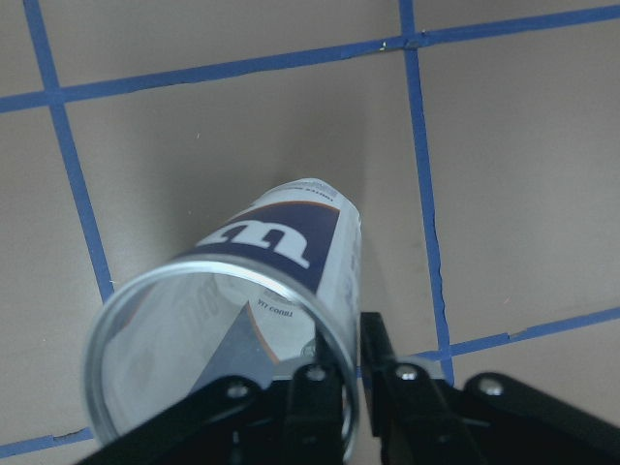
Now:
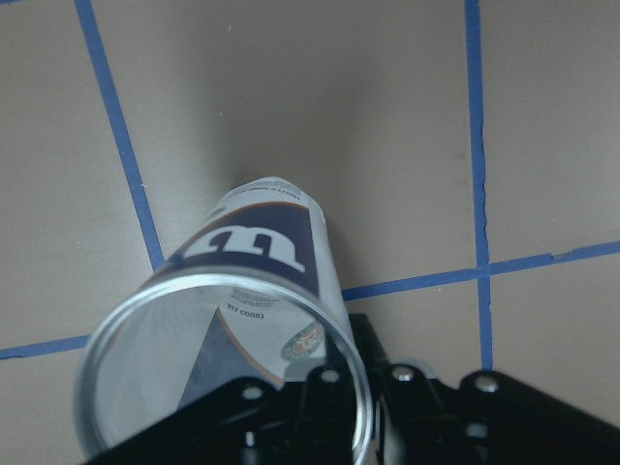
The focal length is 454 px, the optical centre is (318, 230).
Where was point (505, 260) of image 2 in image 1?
[465, 341]
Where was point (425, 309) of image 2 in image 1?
hidden
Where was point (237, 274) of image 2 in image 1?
moved
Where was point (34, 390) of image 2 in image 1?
out of view
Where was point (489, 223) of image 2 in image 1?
[447, 306]
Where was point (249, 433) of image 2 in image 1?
on the gripper
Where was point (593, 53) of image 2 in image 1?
[527, 152]
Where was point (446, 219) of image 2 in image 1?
[406, 304]
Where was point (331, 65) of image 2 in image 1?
[293, 167]
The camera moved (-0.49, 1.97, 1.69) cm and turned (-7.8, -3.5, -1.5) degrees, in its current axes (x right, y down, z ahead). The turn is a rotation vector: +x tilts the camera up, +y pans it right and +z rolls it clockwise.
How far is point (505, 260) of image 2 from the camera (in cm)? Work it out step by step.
In image 1: (465, 341)
Lens distortion: small
Corrected for the turn = (465, 341) rotated by (7.8, 3.5, 1.5) degrees = (490, 283)
Parallax in y = 283 − 260 = 23 px
Pixels from centre = 283 − 230 = 53 px
Depth = (focal length × move down − pixels from centre × move ahead) / parallax = (454 × 1.97 − 53 × 1.69) / 23 = (894.38 − 89.57) / 23 = 804.81 / 23 = 35.0 cm
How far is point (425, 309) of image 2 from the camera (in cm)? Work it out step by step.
In image 1: hidden, so can't triangulate
Depth by eye ≈ 35.6 cm
